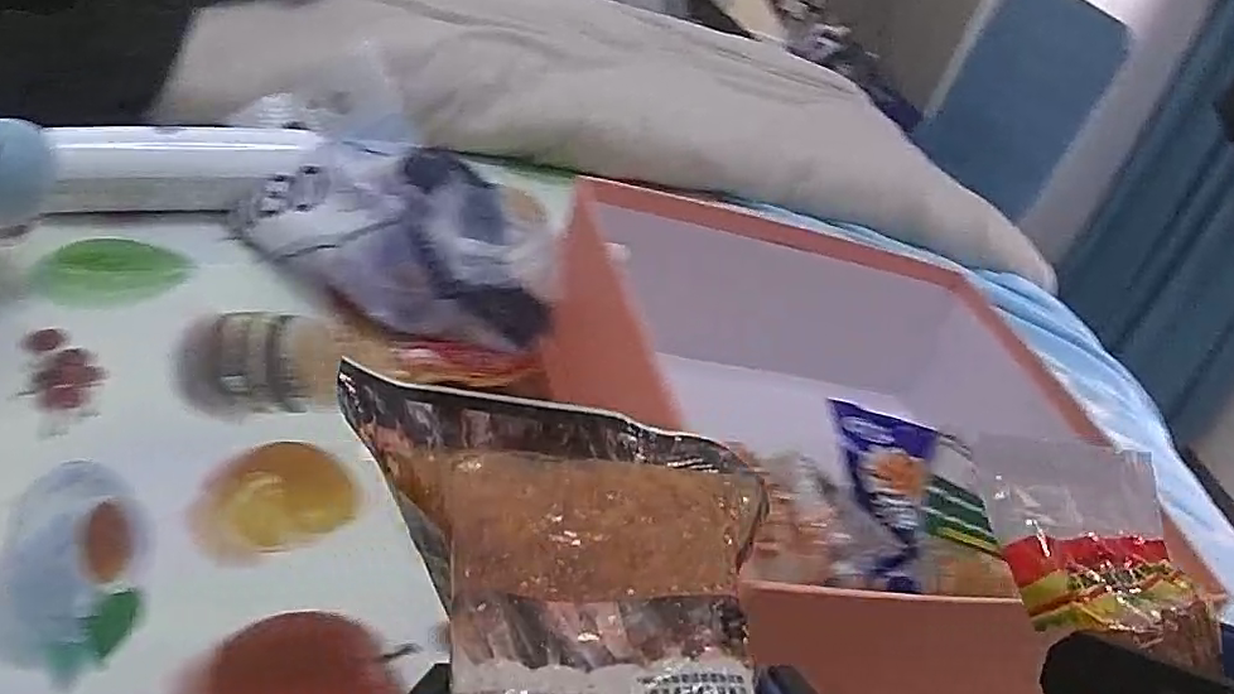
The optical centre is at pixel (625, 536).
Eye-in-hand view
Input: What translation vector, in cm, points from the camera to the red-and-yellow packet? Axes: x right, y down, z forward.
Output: (9.7, 1.6, 17.9)
